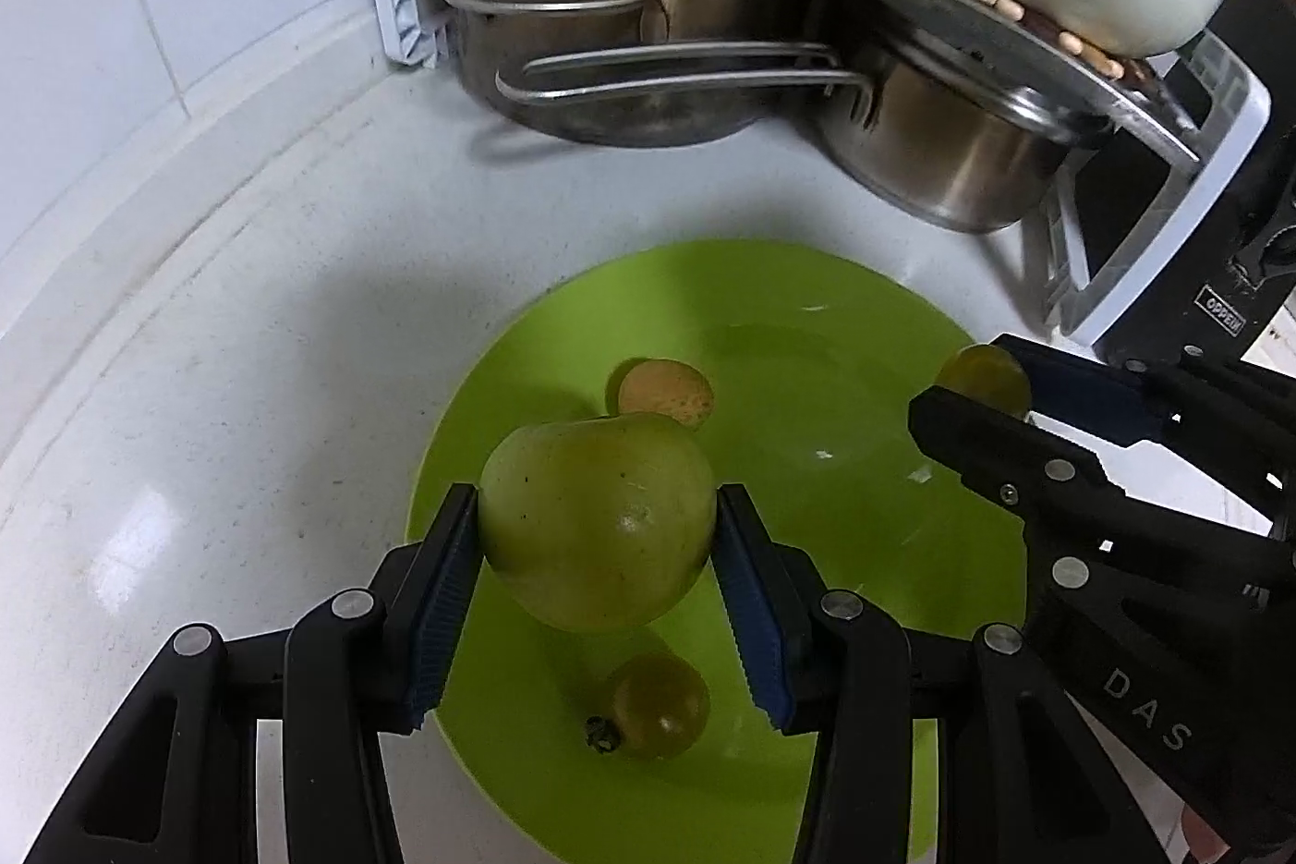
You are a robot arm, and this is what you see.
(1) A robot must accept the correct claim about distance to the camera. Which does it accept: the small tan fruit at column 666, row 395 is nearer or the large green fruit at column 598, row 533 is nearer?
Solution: the large green fruit is nearer
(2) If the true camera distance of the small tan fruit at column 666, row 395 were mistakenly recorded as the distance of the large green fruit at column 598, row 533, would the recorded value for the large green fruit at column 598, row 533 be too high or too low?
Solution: too high
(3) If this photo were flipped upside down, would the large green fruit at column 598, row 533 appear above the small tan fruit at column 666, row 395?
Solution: yes
